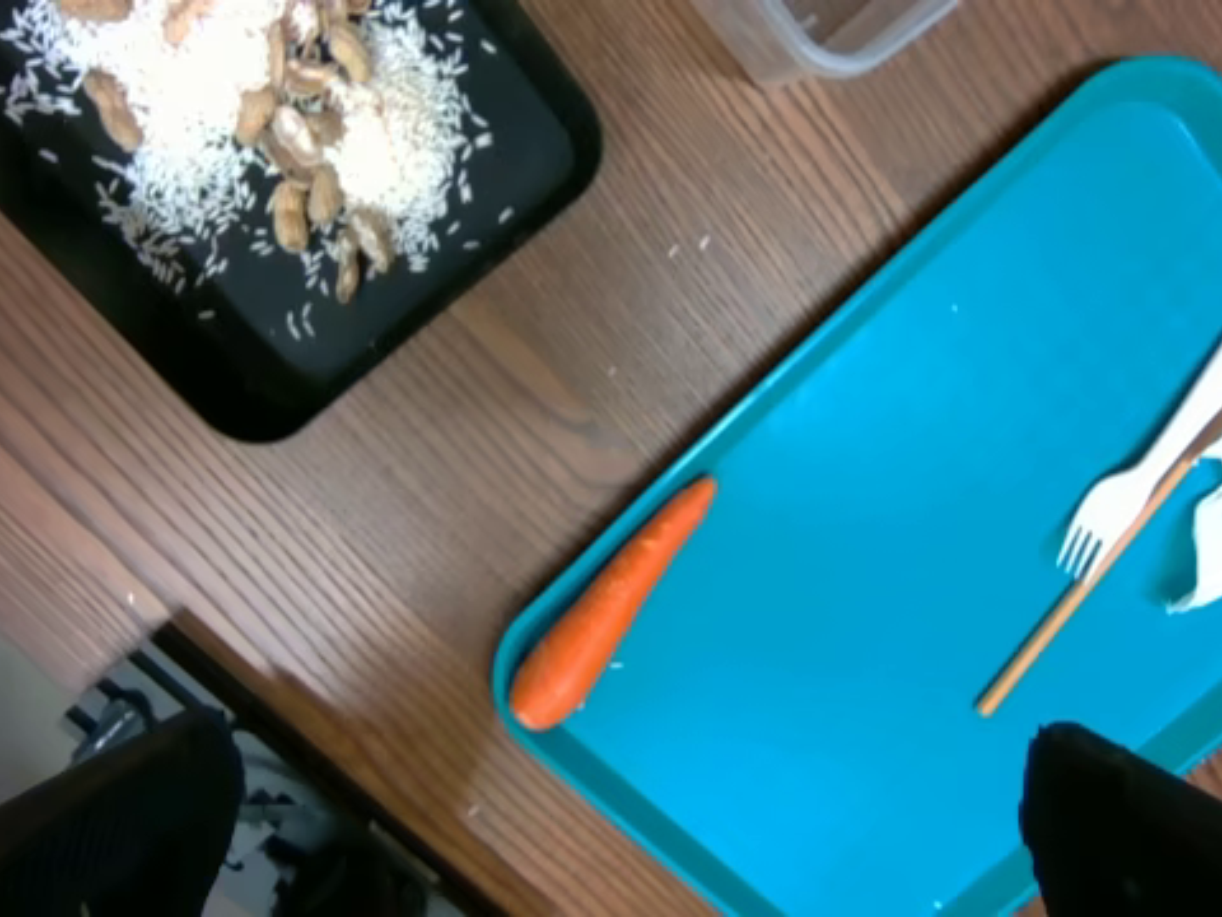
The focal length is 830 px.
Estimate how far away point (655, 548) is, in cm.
35.8
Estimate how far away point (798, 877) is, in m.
0.428
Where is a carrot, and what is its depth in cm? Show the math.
Location: (566, 663)
Edge pixels: (519, 722), (714, 483)
Apparent size = √((714 − 519)² + (722 − 483)²) = 308 px
Physical size ≈ 13.5 cm
Distance from the camera = focal length × physical size / apparent size = 830 × 13.5 / 308 = 36.4 cm
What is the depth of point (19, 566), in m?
0.356
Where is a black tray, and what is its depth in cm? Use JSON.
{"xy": [255, 378], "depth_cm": 34.3}
